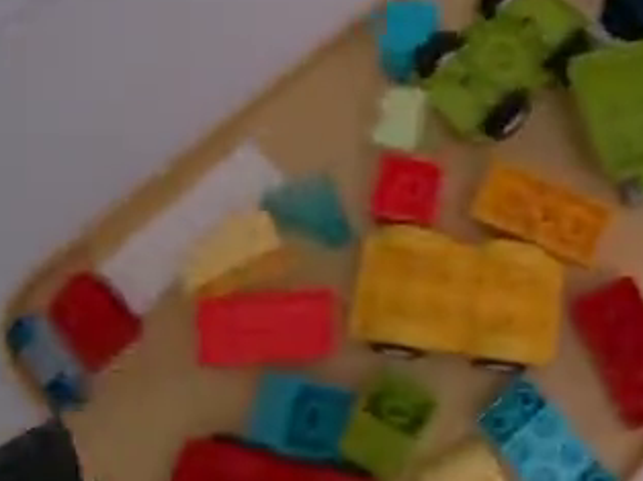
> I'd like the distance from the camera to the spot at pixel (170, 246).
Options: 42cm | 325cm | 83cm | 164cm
42cm
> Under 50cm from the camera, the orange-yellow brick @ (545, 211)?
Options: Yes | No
Yes
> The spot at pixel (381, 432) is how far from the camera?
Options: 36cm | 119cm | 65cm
36cm
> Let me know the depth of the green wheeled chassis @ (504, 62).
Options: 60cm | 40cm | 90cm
40cm
